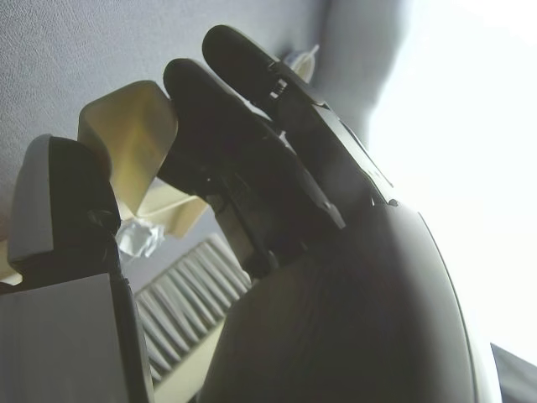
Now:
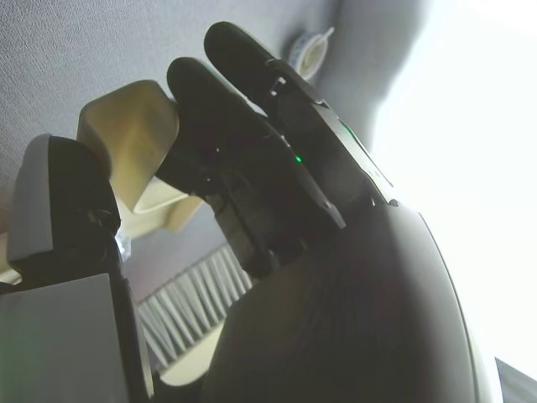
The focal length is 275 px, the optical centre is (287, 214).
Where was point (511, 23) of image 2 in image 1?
[489, 27]
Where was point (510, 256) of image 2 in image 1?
[513, 250]
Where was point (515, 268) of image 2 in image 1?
[520, 261]
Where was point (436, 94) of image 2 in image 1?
[424, 98]
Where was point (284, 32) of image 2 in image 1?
[272, 53]
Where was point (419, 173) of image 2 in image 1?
[416, 173]
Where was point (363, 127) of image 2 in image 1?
[358, 133]
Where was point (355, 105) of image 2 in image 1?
[348, 113]
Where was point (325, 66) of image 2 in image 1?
[317, 78]
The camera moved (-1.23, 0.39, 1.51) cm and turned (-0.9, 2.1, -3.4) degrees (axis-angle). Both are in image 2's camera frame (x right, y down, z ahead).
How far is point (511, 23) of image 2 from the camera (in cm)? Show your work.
Match in image 1: (489, 27)
Lens distortion: too large to triangulate
Estimated depth ≈ 23.8 cm
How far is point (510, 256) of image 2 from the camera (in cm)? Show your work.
Match in image 1: (513, 250)
Lens distortion: small
With the camera's turn undone = (513, 250) rotated by (0.9, -2.1, 3.4) degrees = (494, 257)
Parallax in x = 494 − 510 = -16 px
Pixels from centre = 494 − 287 = 207 px
Depth = (focal length × move right − pixels from centre × move ahead) ÷ parallax = (275 × (-1.23) − 207 × 1.51) ÷ (-16) = (-338.25 − 312.57) ÷ (-16) = -650.82 ÷ (-16) = 40.7 cm
